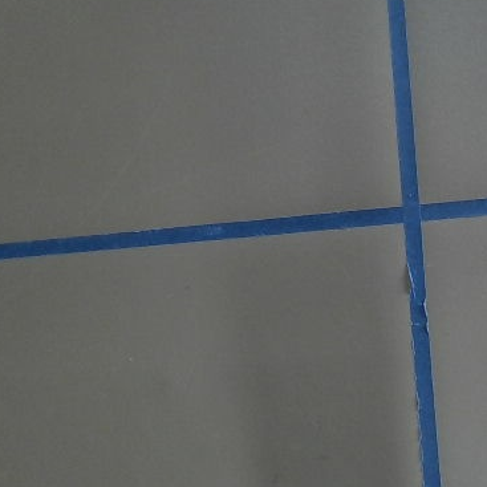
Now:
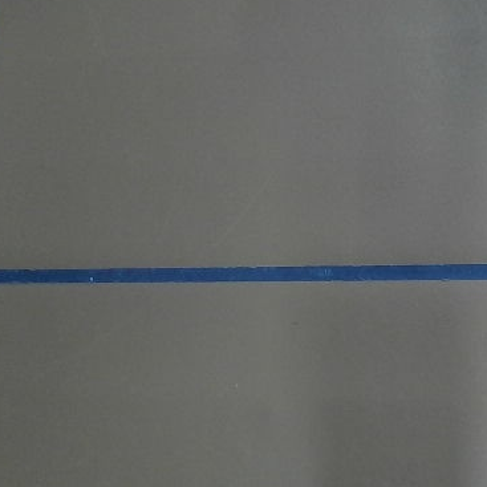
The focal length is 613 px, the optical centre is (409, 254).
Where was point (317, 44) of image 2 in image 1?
out of view
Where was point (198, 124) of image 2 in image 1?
[62, 79]
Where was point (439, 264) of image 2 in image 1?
[336, 212]
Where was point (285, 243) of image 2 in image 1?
[170, 203]
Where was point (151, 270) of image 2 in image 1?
[27, 243]
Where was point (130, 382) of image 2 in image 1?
[16, 366]
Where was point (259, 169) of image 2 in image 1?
[134, 124]
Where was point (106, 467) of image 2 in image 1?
[0, 458]
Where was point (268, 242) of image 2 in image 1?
[151, 203]
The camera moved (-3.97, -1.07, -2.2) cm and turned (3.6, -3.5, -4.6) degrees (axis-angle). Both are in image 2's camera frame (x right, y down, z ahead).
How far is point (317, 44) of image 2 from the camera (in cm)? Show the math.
Match in image 1: out of view, so can't triangulate
Depth by eye: about 42.5 cm
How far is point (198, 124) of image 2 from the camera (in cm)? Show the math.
Match in image 1: (62, 79)
Lens distortion: small
Corrected for the turn = (62, 79) rotated by (-3.6, 3.5, 4.6) degrees = (128, 100)
Shift in x = 128 - 198 = -70 px
Pixels from centre = 128 - 409 = -281 px
Depth = (focal length * move right - pixels from centre * move ahead) / shift = (613 * (-3.97) - (-281) * (-2.2)) / (-70) = (-2433.61 - 618.2) / (-70) = -3051.81 / (-70) = 43.6 cm
